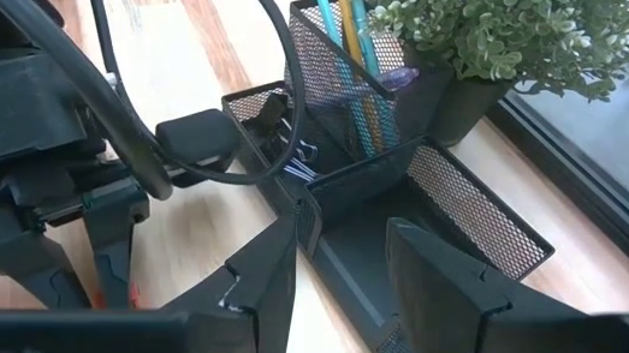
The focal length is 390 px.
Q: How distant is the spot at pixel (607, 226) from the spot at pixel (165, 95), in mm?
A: Estimated: 361 millimeters.
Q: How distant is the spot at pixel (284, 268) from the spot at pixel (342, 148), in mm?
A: Estimated: 211 millimeters.
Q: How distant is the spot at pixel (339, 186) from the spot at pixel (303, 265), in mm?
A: Estimated: 55 millimeters.
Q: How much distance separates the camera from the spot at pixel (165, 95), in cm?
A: The depth is 32.2 centimeters.
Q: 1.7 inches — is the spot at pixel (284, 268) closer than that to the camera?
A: no
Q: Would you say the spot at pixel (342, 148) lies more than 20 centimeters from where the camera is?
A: yes
